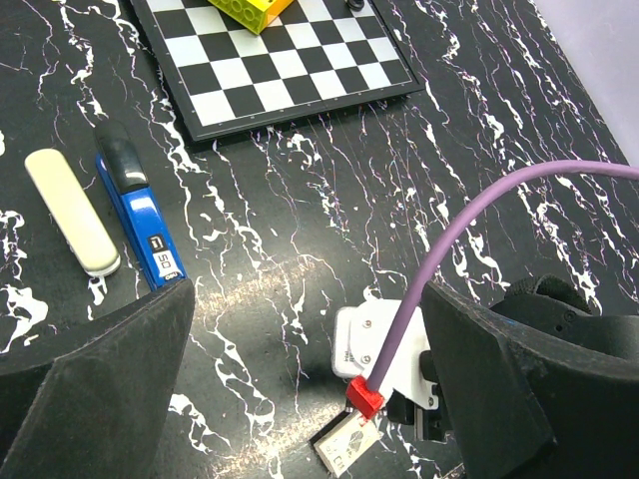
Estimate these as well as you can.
- Between the stapler @ (140,225) and the chessboard @ (300,70), what's the distance, in millimetres? A rough figure will do.
= 261
- depth from camera for point (534,375)
Give it in millimetres. A rough figure will do.
= 76
- Find which of the chessboard @ (300,70) and the stapler @ (140,225) lies farther from the camera.
= chessboard
- Tell me: point (440,160) or point (175,420), which is nearer the camera?
= point (175,420)
- Tell me the distance from the viewpoint to point (126,400). Give it in millimetres. A rough figure will do.
= 96
- Distance between point (440,160) and point (414,364) please
Give it in millimetres. A rough figure will do.
= 355
